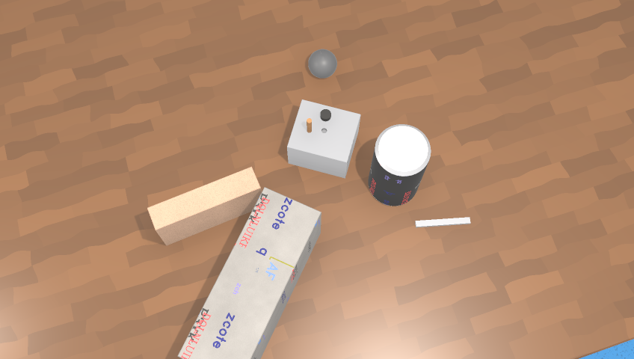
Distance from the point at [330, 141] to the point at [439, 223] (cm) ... 18
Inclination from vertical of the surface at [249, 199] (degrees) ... 0
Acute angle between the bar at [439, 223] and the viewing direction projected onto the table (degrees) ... 85
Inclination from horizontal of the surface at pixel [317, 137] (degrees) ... 0
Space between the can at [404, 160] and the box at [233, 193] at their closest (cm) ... 14
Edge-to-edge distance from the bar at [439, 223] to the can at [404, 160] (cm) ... 3
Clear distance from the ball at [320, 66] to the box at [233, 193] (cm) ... 17
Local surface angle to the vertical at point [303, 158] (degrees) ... 0
